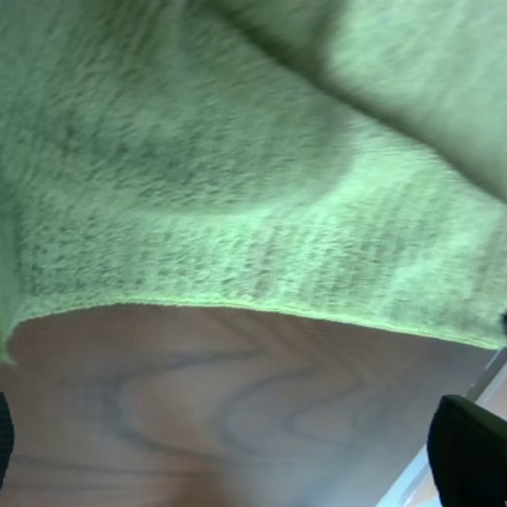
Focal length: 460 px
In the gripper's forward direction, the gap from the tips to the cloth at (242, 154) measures 2.7 inches.
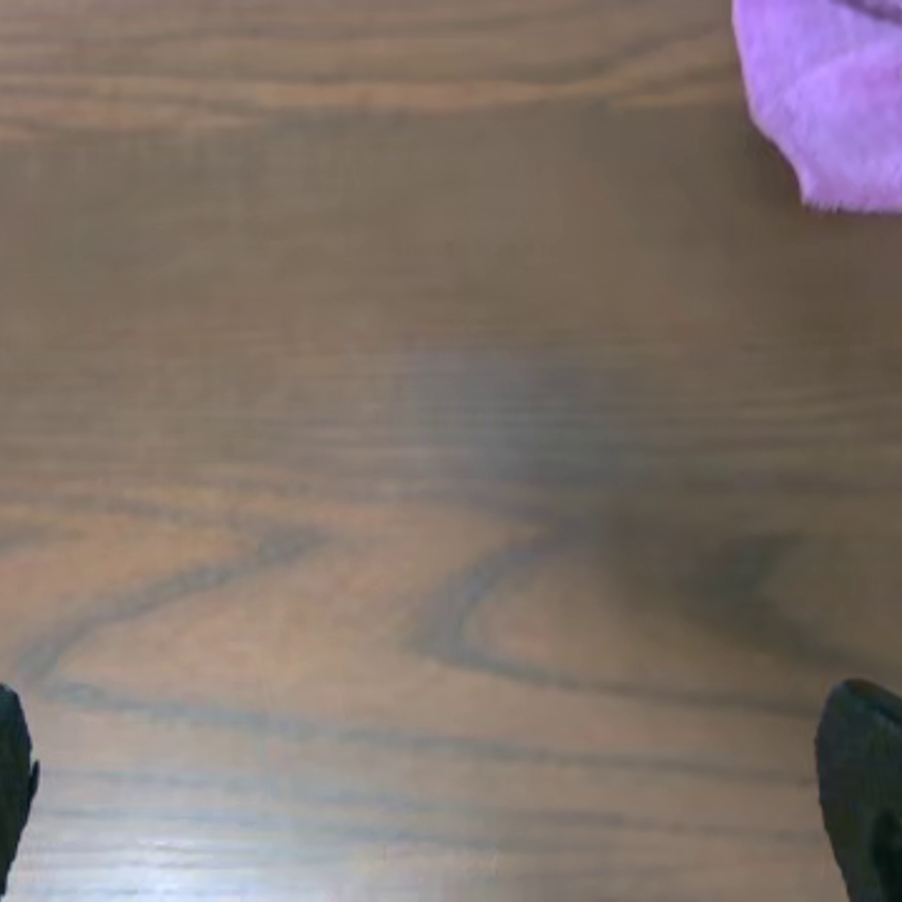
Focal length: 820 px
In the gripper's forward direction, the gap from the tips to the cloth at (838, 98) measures 10.2 inches.
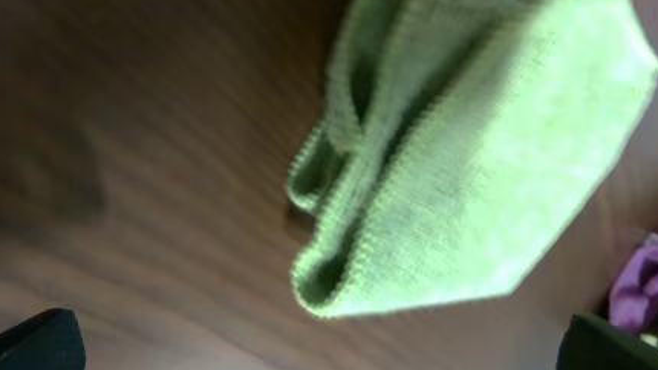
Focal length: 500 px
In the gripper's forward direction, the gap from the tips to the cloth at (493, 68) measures 2.3 inches.
